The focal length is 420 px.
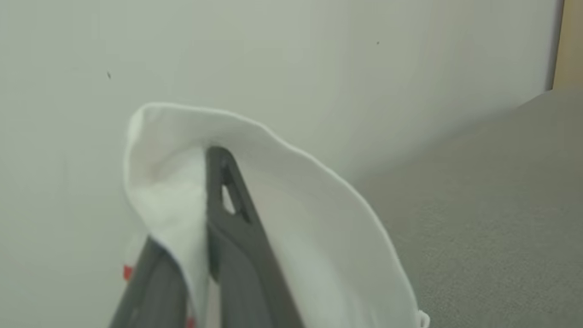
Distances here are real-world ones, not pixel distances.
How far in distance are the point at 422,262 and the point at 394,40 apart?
20.95 inches

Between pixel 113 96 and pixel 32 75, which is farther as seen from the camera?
pixel 113 96

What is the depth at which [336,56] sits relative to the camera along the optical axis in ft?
2.676

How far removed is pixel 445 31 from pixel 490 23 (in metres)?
0.216

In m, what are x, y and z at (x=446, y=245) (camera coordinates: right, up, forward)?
(0.198, -0.105, 0.590)

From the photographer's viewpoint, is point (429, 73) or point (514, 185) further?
point (429, 73)

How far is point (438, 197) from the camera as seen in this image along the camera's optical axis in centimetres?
70.7

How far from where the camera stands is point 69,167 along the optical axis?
50.5 cm

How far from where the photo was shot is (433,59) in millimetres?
1041

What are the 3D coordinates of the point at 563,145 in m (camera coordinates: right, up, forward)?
(0.494, 0.035, 0.859)

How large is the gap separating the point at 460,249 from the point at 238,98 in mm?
381

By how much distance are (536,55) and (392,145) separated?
682 mm

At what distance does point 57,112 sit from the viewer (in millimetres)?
477

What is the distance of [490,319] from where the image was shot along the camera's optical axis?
484 mm

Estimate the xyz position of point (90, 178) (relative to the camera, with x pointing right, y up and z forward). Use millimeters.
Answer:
(-274, -20, 529)

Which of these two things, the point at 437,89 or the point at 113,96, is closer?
the point at 113,96

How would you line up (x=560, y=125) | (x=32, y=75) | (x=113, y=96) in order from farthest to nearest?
(x=560, y=125)
(x=113, y=96)
(x=32, y=75)

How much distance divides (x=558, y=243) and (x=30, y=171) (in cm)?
67.6

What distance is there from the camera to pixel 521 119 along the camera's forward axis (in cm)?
94.2

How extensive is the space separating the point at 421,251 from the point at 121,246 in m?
0.416

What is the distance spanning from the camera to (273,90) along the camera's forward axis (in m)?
0.728

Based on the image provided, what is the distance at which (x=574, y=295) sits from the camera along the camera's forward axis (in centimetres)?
50.7

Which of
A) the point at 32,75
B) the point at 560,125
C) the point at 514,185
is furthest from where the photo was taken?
the point at 560,125
